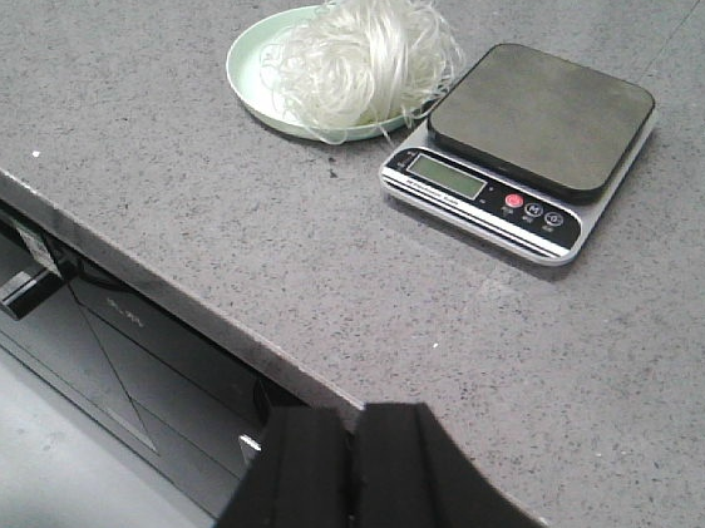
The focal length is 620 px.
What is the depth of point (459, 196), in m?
0.43
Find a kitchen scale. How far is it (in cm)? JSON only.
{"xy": [522, 156], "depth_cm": 43.3}
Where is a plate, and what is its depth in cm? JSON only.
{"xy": [243, 62], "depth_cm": 54.1}
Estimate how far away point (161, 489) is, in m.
1.21
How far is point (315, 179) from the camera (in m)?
0.47
